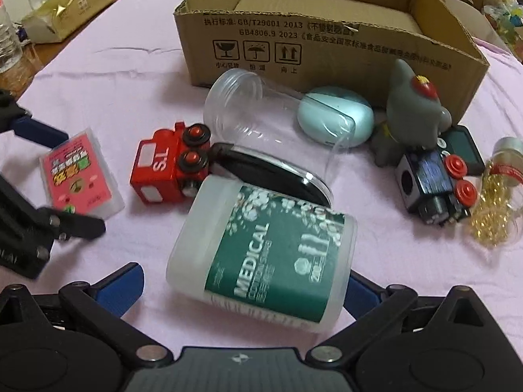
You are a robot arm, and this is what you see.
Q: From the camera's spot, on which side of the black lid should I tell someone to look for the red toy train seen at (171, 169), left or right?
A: left
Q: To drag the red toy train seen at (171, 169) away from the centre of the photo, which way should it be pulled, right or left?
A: left
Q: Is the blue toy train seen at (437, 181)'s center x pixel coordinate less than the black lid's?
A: no
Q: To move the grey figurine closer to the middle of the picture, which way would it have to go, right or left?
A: left
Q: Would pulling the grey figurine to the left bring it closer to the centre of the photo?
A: yes
